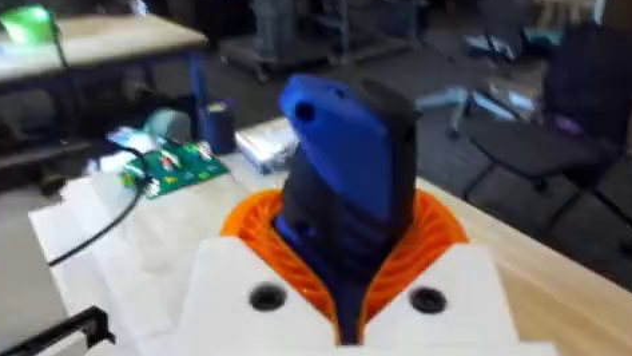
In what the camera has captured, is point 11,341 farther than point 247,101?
No

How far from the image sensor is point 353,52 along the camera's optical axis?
4304 mm

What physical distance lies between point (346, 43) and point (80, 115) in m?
2.311

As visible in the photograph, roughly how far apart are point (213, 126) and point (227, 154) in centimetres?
6.4

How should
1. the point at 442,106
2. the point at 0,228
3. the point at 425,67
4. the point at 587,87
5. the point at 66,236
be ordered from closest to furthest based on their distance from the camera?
1. the point at 0,228
2. the point at 66,236
3. the point at 587,87
4. the point at 442,106
5. the point at 425,67

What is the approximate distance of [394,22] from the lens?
4704 mm

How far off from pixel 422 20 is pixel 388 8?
361 mm

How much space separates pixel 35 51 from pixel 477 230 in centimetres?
220.9

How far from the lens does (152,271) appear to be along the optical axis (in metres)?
0.714

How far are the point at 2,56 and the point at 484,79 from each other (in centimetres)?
274.4

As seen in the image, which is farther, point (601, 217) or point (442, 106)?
point (442, 106)

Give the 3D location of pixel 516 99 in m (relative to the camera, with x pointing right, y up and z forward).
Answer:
(1.193, 0.466, 2.856)

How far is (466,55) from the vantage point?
2.933 meters

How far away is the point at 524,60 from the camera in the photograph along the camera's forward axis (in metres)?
3.138

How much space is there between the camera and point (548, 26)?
317.0 centimetres

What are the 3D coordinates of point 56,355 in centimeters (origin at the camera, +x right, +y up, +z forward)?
(-17.0, -11.6, 33.1)

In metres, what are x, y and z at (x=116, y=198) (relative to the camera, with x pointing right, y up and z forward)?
(-0.359, -0.037, 0.897)

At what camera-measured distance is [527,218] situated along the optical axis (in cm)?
214.0

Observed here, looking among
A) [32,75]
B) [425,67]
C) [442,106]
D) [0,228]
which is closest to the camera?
[0,228]

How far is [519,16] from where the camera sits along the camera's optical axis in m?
2.689

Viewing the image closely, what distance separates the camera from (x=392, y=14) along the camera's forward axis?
4676 millimetres

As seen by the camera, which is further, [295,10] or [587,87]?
[295,10]

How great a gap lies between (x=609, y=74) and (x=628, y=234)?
730 mm
